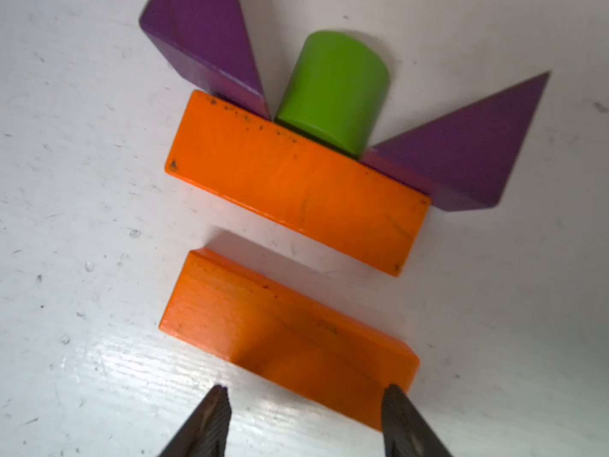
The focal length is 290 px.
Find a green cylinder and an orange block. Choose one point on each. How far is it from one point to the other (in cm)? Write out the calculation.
Green cylinder: pixel (335, 87), depth ≈ 9.6 cm
Orange block: pixel (297, 182), depth ≈ 9.8 cm
Difference across the image ≈ 3.2 cm
Depth difference = 9.8 - 9.6 = 0.2 cm
Straight-line distance = sqrt(difference across the image^2 + depth difference^2) = sqrt(3.2^2 + 0.2^2) = 3.2 cm
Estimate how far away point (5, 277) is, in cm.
11.3
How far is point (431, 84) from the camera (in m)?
0.113
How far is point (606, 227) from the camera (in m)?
0.116
